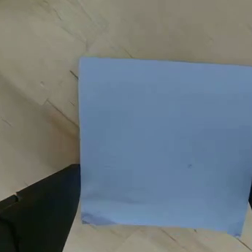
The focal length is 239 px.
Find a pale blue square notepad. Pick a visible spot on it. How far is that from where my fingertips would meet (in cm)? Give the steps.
Where the fingertips would meet: pixel (165, 173), depth ≈ 10.9 cm
Pale blue square notepad: pixel (172, 142), depth ≈ 10.0 cm
Ahead = object depth - fingertip depth = 10.0 - 10.9 = -0.9 cm
Right of the fingertips ≈ 0.2 cm
Down from the fingertips ≈ -1.5 cm
Total distance = √(ahead² + right² + down²) = √((-0.9)² + 0.2² + (-1.5)²) = 1.8 cm
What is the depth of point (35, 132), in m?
0.104
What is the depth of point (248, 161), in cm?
10.0
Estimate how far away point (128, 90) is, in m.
0.095
